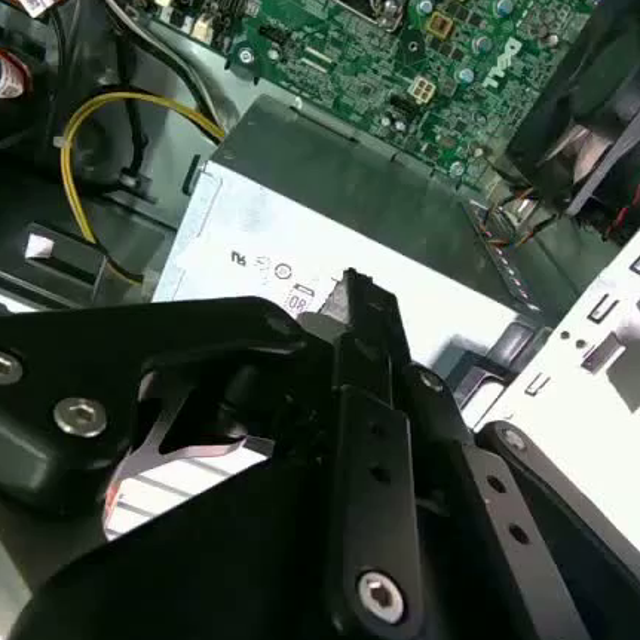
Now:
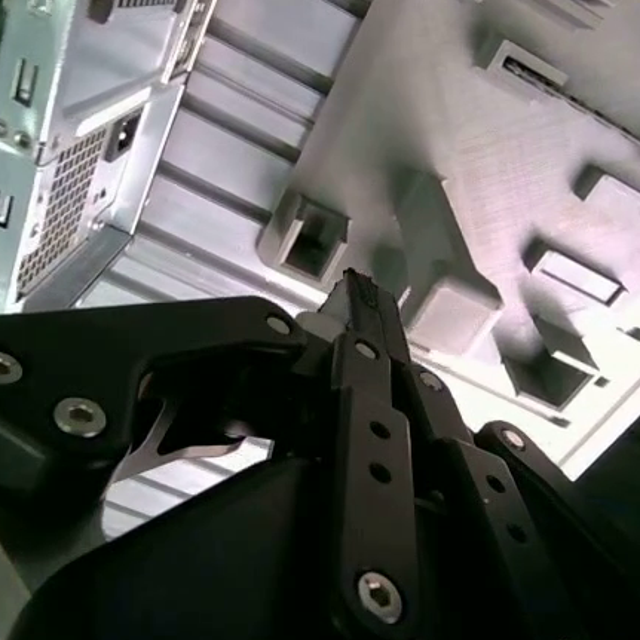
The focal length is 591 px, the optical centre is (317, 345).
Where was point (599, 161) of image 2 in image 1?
out of view
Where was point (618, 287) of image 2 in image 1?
out of view
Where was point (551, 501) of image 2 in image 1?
on the gripper
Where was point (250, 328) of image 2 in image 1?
on the gripper
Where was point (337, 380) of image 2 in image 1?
on the gripper
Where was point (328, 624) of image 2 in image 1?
on the gripper
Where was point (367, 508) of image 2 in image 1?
on the gripper
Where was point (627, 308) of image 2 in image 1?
out of view
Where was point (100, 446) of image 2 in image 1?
on the gripper
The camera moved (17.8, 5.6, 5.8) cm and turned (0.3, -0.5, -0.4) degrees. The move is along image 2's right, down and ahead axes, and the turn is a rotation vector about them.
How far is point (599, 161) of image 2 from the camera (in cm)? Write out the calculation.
Match in image 1: out of view, so can't triangulate
Depth by eye ≈ 30.9 cm
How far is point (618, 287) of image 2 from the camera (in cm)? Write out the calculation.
Match in image 1: out of view, so can't triangulate
Depth by eye ≈ 33.6 cm
